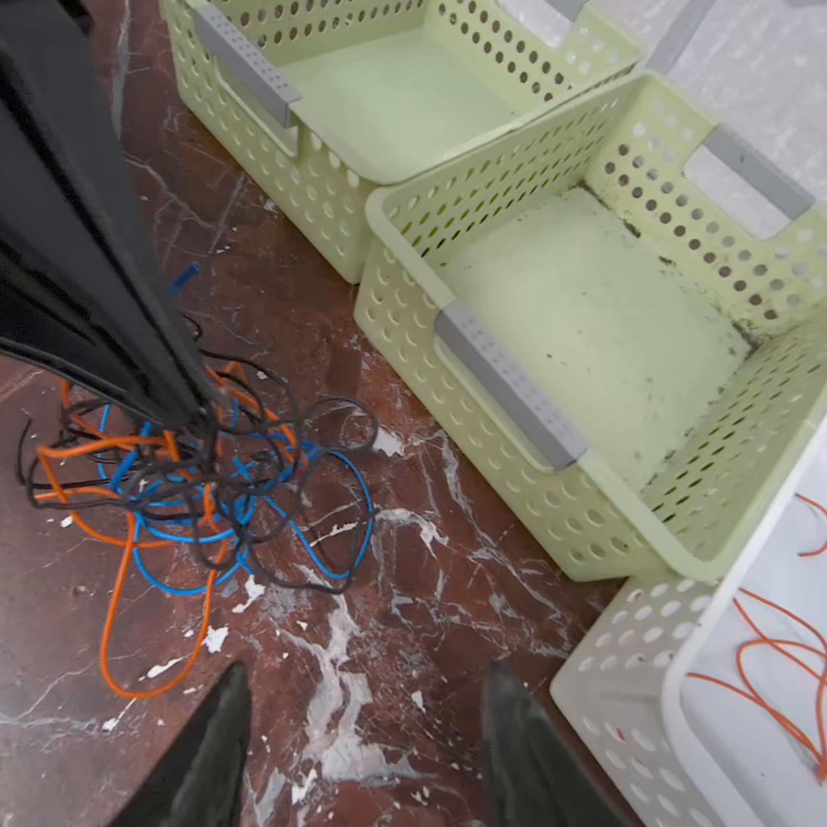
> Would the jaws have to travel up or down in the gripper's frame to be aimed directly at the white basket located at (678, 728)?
Down.
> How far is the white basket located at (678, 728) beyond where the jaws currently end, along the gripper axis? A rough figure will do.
~3 cm.
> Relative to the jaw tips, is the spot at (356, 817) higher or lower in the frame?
Lower.
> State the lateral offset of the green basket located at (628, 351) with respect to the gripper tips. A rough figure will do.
19 cm to the right.
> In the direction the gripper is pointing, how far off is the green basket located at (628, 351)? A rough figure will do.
~25 cm.
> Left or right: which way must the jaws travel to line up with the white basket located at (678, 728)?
Right.
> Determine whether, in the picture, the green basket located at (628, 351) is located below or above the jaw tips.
Above.
